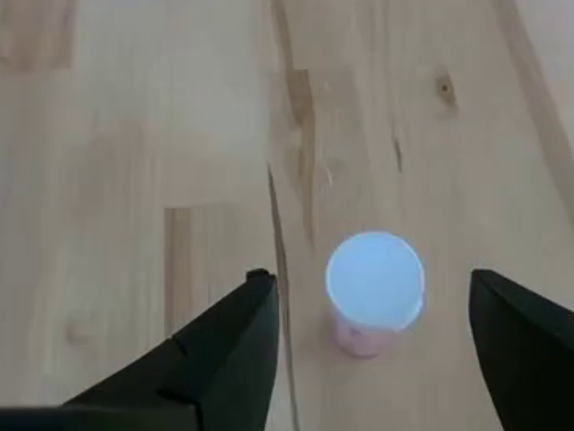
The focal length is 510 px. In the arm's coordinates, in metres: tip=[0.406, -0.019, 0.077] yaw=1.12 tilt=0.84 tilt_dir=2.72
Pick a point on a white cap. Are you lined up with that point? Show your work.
White cap: pixel (374, 267)
Spot straight below the gripper: (381, 324)
Offset right in the picture: about -0.002 m
Offset up in the picture: about 0.015 m
Picture right, in the arm's axes = (cos(yaw), sin(yaw)) = (cos(1.12), sin(1.12)) = (0.436, 0.900)
Picture up, in the arm's axes = (-sin(yaw), cos(yaw)) = (-0.900, 0.436)
Move = offset right * picture right + offset up * picture up = -0.002 * (0.436, 0.900) + 0.015 * (-0.900, 0.436) = (-0.014, 0.005) m
Goal = tip + move = (0.406, -0.019) + (-0.014, 0.005) = (0.392, -0.014) m
Length of the move = sqrt((-0.014)^2 + 0.005^2) = 0.015 m
Lined up (within 0.02 m)? 0.015 < 0.02, so yes
